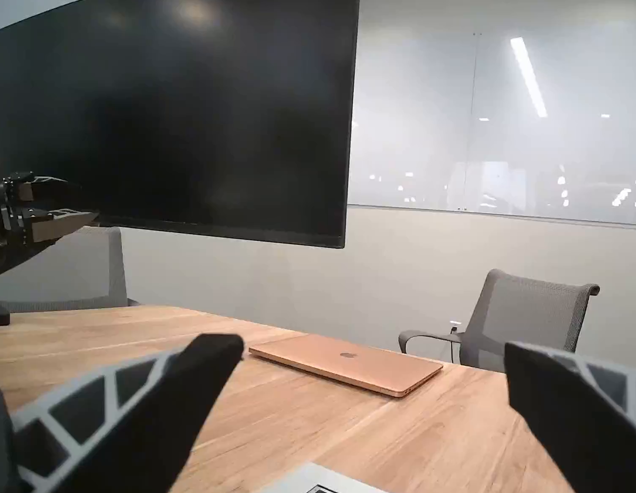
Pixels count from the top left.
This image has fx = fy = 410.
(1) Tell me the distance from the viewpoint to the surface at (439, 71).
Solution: 2.72m
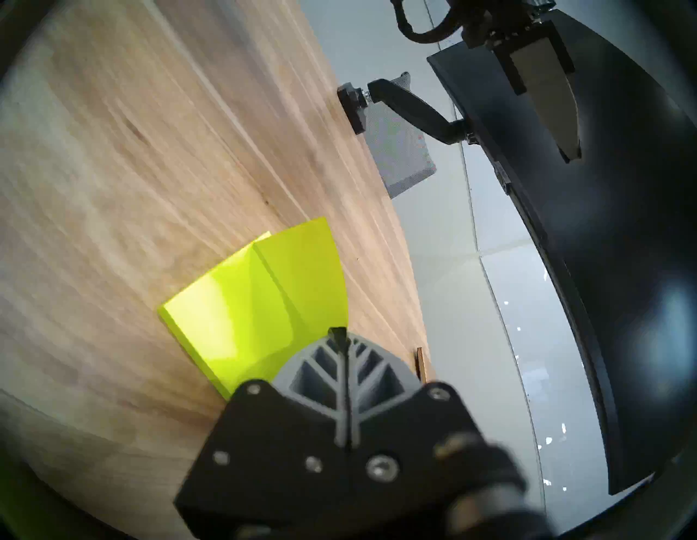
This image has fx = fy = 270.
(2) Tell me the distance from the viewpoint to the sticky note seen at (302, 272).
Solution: 0.13m
